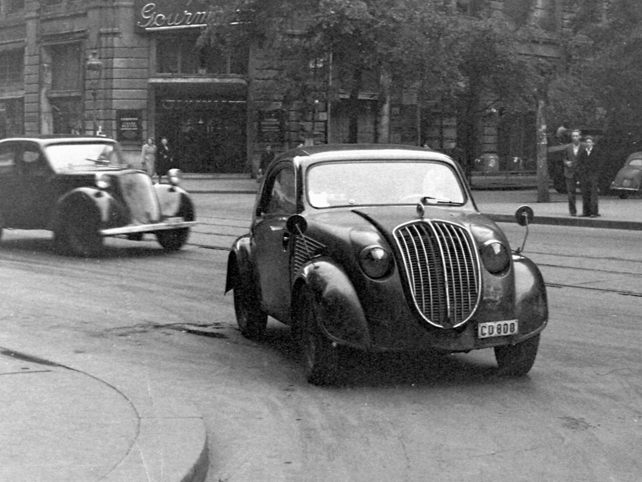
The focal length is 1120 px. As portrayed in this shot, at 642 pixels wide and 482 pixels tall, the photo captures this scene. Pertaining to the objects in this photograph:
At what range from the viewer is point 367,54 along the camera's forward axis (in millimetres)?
32960

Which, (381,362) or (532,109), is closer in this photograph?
(381,362)

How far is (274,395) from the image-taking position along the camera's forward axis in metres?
6.69

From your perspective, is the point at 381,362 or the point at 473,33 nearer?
the point at 381,362

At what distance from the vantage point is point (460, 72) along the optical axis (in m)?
36.9

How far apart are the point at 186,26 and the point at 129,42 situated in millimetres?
2211

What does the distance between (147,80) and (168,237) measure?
25899mm

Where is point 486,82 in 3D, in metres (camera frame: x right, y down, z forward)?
(5.67, -5.42, 38.17)

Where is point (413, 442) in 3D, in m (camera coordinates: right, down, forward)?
(0.46, 1.00, 5.57)

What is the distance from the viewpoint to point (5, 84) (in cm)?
4784

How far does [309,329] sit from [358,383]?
460mm

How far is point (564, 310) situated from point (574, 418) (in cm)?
407

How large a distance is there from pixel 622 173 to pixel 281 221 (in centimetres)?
2619

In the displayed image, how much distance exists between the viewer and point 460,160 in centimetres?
3629

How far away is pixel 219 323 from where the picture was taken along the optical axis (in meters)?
9.40

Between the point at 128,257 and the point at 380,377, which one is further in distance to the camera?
the point at 128,257

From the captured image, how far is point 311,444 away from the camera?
18.3 feet

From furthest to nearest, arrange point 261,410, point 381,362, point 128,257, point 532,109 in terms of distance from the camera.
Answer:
point 532,109, point 128,257, point 381,362, point 261,410

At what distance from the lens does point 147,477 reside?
4.59m

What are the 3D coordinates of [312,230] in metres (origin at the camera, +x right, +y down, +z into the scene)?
(-0.06, -0.07, 7.29)

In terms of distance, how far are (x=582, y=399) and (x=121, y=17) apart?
36183 mm

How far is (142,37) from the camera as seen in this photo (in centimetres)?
4034

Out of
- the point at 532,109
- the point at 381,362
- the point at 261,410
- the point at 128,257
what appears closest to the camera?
the point at 261,410
